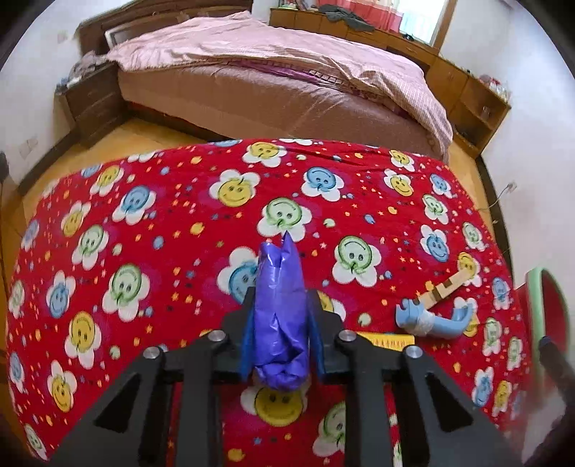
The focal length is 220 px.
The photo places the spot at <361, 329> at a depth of 123 mm.
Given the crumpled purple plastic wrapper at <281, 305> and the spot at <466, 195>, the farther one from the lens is the spot at <466, 195>.
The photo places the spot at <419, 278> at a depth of 146 mm.
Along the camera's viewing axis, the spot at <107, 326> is 101 mm out.
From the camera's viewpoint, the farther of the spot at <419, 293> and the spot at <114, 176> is the spot at <114, 176>.
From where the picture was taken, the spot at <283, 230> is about 153 mm away.
